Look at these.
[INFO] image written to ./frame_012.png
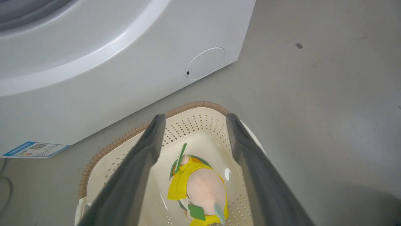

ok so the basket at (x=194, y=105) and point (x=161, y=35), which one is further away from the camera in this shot The basket at (x=194, y=105)
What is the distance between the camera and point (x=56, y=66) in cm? 22.6 centimetres
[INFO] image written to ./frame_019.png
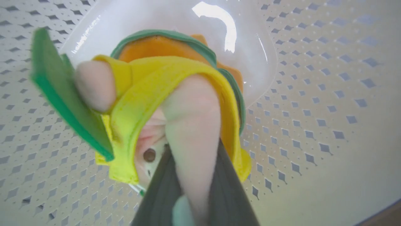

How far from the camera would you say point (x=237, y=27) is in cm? 16.5 centimetres
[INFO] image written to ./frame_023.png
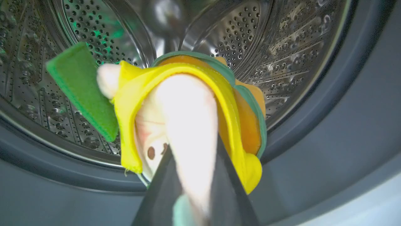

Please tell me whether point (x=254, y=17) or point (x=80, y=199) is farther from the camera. Point (x=254, y=17)
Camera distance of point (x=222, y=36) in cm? 42.4 centimetres
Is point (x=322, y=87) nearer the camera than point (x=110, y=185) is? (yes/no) Yes
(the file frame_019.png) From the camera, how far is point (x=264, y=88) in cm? 18.3 centimetres
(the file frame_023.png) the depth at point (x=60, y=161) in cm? 15.3 centimetres
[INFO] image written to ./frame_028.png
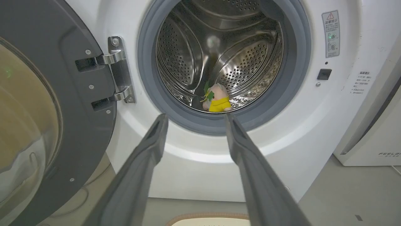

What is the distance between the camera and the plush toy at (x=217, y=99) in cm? 51.4 centimetres
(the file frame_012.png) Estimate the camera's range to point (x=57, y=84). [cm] 23.9 centimetres
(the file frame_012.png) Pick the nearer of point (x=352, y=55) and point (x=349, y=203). Point (x=349, y=203)
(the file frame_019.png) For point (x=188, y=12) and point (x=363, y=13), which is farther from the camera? Point (x=188, y=12)
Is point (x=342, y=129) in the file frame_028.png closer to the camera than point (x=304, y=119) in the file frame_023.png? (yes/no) No
